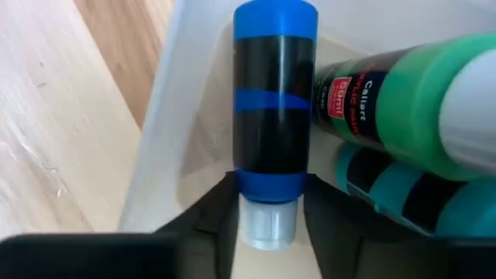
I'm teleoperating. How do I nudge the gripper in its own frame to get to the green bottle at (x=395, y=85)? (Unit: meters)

Right: 0.028 metres, up: 0.046 metres, back: 0.029 metres

